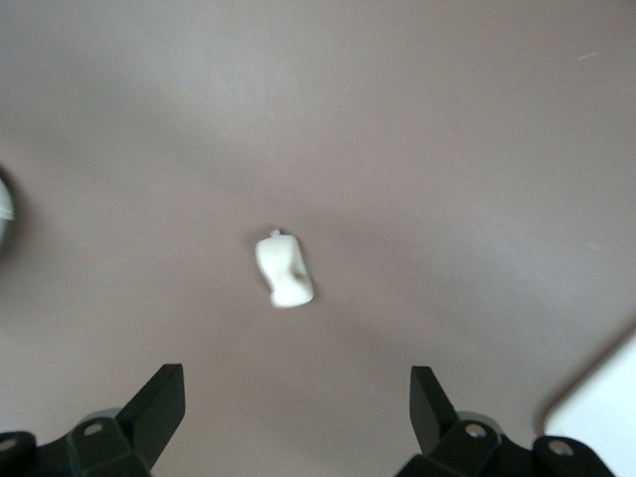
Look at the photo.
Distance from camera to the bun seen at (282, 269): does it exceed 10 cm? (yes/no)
Yes
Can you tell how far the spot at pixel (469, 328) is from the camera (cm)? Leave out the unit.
36
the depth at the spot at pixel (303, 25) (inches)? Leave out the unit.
12
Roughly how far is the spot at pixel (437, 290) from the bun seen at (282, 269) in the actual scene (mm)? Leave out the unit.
144
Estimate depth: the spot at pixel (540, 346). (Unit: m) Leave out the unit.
0.37
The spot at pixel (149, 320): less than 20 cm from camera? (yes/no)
No
